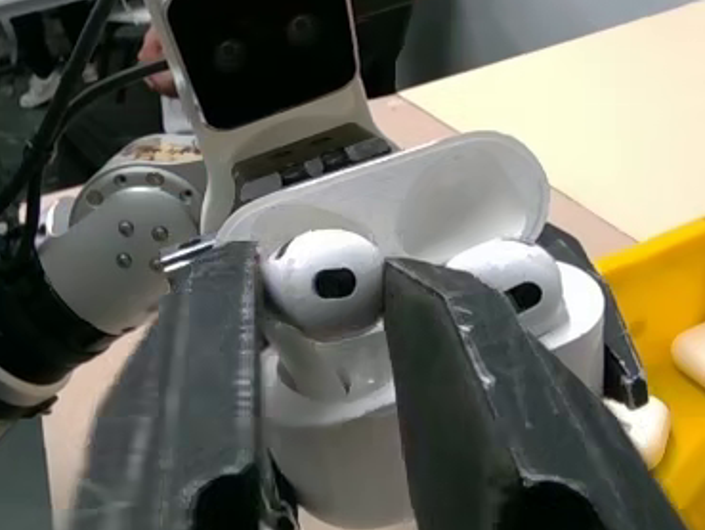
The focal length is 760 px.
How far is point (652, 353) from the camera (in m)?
0.36
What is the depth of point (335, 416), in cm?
11.9
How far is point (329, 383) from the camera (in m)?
0.12
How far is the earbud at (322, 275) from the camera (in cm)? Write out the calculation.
Physical size ≈ 1.5 cm
Opposite edges: (322, 230), (322, 339)
Size in pixels = 339 - 230 = 109 px
Depth = focal length · physical size / size in pixels = 760 · 1.5 / 109 = 10.5 cm
